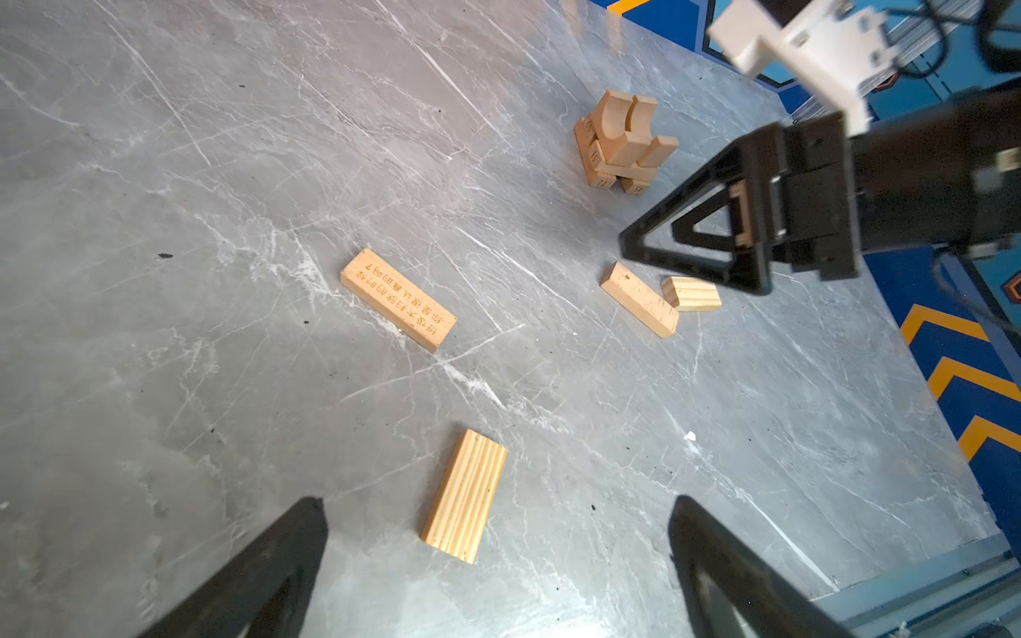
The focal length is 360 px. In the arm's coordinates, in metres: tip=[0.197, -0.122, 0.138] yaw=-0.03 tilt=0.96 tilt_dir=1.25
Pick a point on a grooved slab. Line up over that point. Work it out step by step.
Grooved slab: at (459, 517)
Spot straight below the gripper: (406, 504)
Error right in the picture ≈ 0.026 m
Error up in the picture ≈ -0.006 m
Picture right, in the arm's axes = (cos(yaw), sin(yaw)) = (cos(-0.03), sin(-0.03)) = (1.000, -0.030)
Picture up, in the arm's axes = (-sin(yaw), cos(yaw)) = (0.030, 1.000)
Move = error right × picture right + error up × picture up = 0.026 × (1.000, -0.030) + (-0.006) × (0.030, 1.000) = (0.026, -0.007) m
Target = tip + move = (0.197, -0.122) + (0.026, -0.007) = (0.223, -0.129) m
Distance to move = √(0.026² + (-0.007)²) = 0.027 m
Lined up before moving (within 0.02 m)? 0.027 ≥ 0.02, so no
